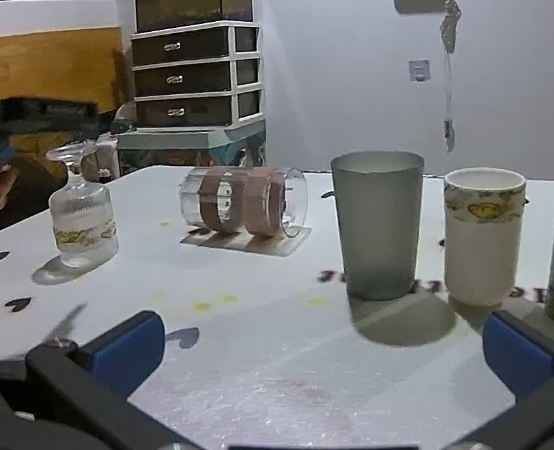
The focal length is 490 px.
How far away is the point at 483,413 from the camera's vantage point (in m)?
0.258

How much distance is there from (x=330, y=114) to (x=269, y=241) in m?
0.922

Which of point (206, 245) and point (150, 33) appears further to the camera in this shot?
point (150, 33)

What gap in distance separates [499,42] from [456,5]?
0.492 ft

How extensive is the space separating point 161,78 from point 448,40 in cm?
79.3

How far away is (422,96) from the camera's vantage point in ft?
4.138

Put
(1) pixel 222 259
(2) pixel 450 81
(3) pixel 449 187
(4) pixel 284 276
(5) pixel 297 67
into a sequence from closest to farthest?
1. (3) pixel 449 187
2. (4) pixel 284 276
3. (1) pixel 222 259
4. (2) pixel 450 81
5. (5) pixel 297 67

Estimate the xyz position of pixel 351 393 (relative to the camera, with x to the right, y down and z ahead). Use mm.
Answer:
(45, 106, 295)

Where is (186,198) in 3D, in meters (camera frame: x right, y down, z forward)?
(-0.104, -0.030, 0.557)

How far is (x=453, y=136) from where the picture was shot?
1.259 meters

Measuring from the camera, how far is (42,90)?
1.321 m

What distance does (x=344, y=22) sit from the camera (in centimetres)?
127.7

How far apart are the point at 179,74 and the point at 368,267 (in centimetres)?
106.3

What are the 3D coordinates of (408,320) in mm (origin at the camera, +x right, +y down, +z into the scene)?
(100, 75, 366)

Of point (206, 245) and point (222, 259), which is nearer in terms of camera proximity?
point (222, 259)

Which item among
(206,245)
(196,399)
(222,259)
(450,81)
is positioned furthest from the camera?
(450,81)

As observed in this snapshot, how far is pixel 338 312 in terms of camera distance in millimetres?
391

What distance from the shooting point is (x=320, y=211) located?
0.625 m

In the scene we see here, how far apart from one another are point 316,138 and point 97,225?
1.003 meters

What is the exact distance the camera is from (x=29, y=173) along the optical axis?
3.506 ft

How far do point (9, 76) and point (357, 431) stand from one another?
1.353 m

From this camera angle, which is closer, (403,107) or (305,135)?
(403,107)

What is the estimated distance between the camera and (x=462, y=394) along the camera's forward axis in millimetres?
276
